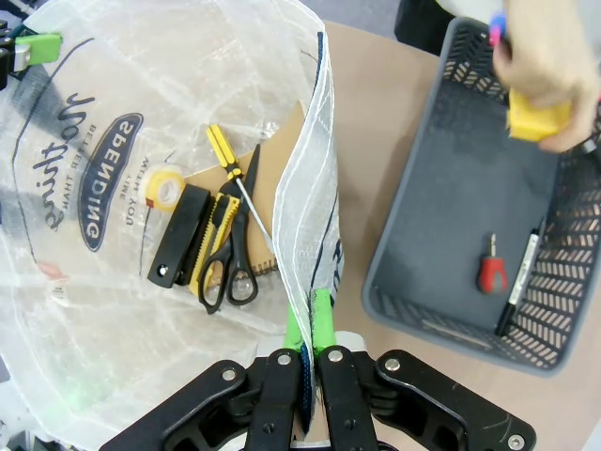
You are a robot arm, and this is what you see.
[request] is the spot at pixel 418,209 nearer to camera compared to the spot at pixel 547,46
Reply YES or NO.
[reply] NO
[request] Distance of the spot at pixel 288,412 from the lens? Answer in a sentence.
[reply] The spot at pixel 288,412 lies at roughly 3.1 in from the camera.
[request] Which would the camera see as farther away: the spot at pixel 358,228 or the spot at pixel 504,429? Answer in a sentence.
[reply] Of the spot at pixel 358,228 and the spot at pixel 504,429, the one with the larger depth is the spot at pixel 358,228.
